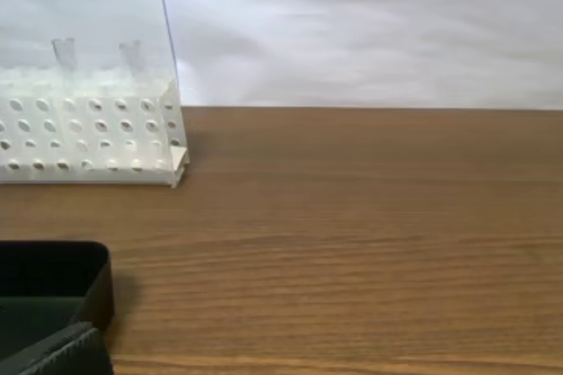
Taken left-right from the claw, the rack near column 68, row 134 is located 272 mm left.
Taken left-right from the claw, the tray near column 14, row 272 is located 236 mm left.
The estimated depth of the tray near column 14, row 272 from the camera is 332 mm.
